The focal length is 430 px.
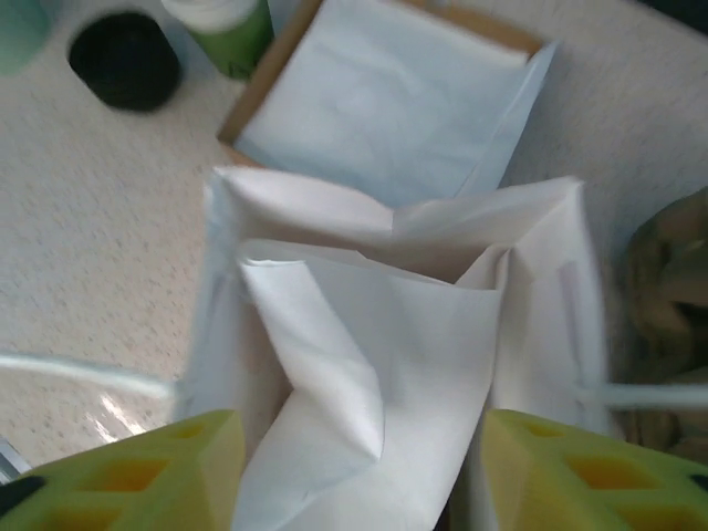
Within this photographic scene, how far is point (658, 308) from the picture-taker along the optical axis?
0.955ft

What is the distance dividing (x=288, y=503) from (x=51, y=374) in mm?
356

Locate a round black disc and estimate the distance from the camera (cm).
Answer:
[124, 61], 41.4 cm

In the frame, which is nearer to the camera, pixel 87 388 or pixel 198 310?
pixel 198 310

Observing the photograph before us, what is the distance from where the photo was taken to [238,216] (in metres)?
0.137

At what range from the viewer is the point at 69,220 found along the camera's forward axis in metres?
0.423

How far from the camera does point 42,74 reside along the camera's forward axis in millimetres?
467

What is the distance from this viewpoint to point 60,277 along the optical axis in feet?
1.344

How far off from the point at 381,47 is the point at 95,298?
355mm

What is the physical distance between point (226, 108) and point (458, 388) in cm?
38.7

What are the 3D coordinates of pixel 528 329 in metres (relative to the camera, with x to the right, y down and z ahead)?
(0.063, 0.021, 0.156)

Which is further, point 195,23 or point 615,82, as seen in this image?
point 615,82

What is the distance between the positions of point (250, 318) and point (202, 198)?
29.3cm

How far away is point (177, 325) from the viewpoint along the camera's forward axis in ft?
1.283

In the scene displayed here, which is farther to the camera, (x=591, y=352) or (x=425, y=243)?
(x=425, y=243)

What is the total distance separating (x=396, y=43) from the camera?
401 mm

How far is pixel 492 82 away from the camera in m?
0.375

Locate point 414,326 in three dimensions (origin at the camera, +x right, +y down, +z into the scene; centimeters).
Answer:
(2.0, 2.0, 15.0)
